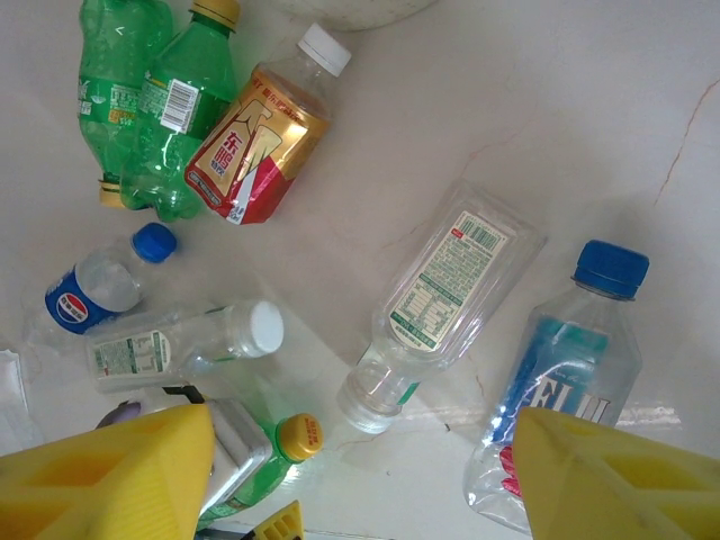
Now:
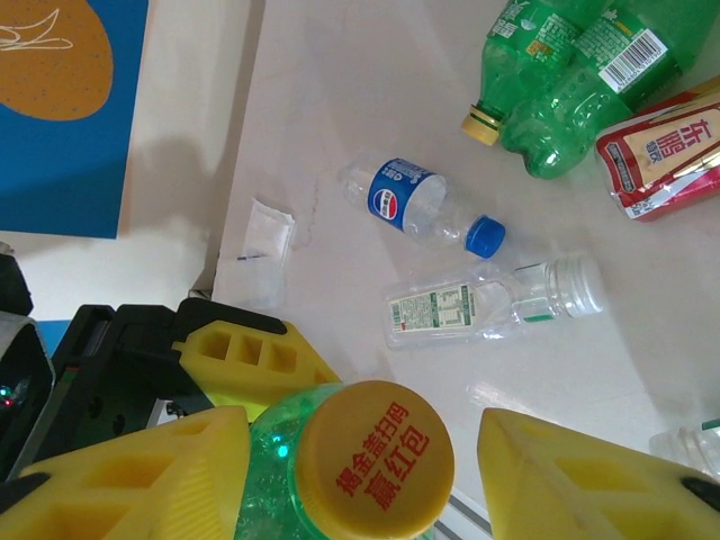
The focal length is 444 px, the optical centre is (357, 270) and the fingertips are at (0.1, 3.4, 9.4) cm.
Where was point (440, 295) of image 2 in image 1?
[135, 341]
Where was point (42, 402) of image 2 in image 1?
out of view
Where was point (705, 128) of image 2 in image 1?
[236, 137]
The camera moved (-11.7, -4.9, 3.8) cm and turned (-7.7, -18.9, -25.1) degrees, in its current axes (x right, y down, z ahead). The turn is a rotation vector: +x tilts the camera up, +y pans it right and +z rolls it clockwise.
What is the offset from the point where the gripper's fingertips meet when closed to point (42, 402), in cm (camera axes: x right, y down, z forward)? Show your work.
Same point in image 1: out of view, so can't triangulate
Estimated depth: about 13.6 cm
Right of the camera: about -9.8 cm
Down from the camera: about 4.1 cm
Offset = (right, down, depth) - fingertips = (-9.8, 4.1, 13.6) - (0.1, 3.4, 9.4) = (-9.9, 0.7, 4.2) cm
If I closed now, would that point be between the fingertips? no
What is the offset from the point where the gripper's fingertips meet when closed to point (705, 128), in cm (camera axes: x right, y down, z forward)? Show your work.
Same point in image 1: (236, 137)
Lens distortion: small
Without the rotation = (236, 137) rotated by (7.7, 18.9, 25.1) degrees = (462, 63)
Parallax in x = 462 - 705 = -243 px
Pixels from centre = 462 - 357 = 105 px
Depth = (focal length * move right - pixels from centre * move ahead) / parallax = (444 * (-11.7) - 105 * 3.8) / (-243) = (-5194.8 - 399) / (-243) = -5593.8 / (-243) = 23.0 cm
Right of the camera: about 18.3 cm
Down from the camera: about -7.4 cm
Offset = (right, down, depth) - fingertips = (18.3, -7.4, 23.0) - (0.1, 3.4, 9.4) = (18.2, -10.8, 13.6) cm
If I closed now, would that point be between the fingertips? no
